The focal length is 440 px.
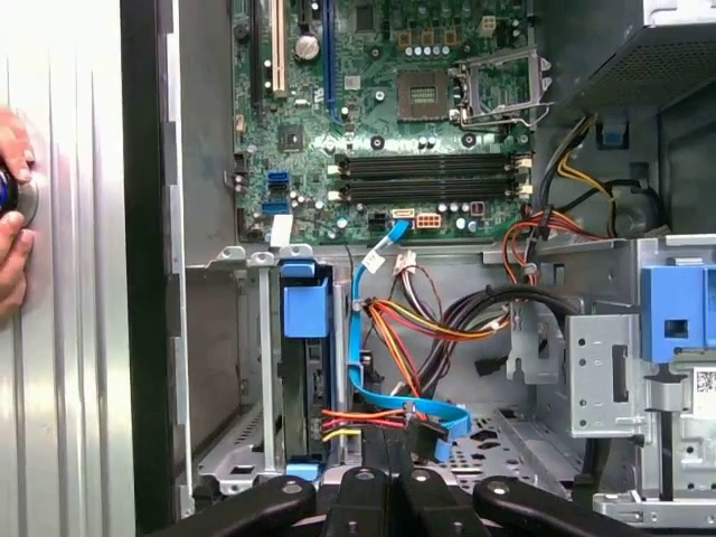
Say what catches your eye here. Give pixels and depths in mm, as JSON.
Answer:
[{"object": "disk", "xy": [304, 370], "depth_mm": 233}]

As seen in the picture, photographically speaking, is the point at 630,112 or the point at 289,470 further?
the point at 630,112

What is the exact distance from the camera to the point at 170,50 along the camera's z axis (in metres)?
0.220

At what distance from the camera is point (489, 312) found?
355 mm

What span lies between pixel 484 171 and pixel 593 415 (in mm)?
207

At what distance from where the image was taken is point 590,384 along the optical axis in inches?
8.54

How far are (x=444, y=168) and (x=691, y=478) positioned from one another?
252 millimetres

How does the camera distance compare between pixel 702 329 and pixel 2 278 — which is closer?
pixel 702 329

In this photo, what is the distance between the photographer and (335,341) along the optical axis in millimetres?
239

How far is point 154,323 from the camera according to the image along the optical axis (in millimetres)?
216

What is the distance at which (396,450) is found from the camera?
0.138 metres

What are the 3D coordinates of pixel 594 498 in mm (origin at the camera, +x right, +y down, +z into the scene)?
(116, 110, 215)

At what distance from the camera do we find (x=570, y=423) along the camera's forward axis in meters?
0.219

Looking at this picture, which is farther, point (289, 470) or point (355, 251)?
point (355, 251)

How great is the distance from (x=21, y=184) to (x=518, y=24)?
44.4cm

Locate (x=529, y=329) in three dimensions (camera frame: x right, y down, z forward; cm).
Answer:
(12.4, 4.0, 31.9)

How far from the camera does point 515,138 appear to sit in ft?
1.178

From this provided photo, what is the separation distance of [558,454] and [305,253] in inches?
8.66
